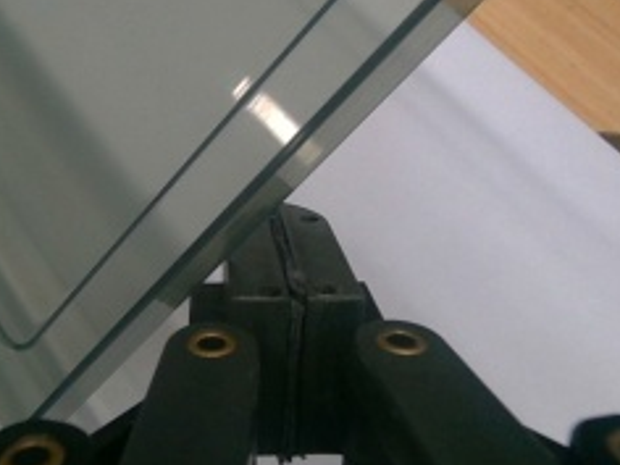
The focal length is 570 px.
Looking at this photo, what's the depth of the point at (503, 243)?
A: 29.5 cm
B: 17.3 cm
B: 17.3 cm

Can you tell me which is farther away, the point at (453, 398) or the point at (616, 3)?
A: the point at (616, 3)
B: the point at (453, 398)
A: the point at (616, 3)

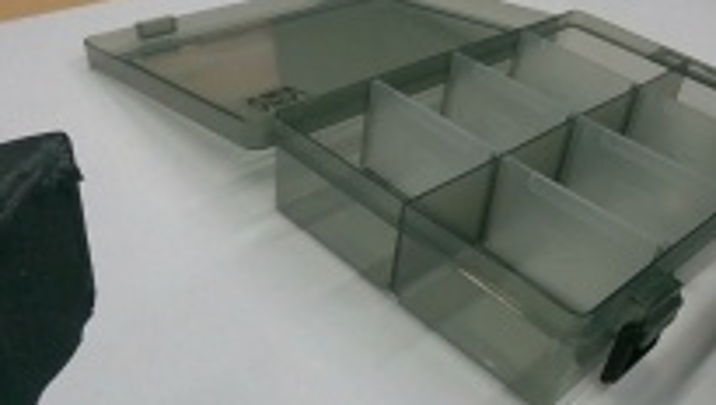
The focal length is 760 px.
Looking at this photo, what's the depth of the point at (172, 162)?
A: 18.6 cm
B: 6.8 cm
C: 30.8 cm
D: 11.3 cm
C: 30.8 cm

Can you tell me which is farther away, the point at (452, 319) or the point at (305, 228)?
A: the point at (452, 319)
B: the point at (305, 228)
B: the point at (305, 228)

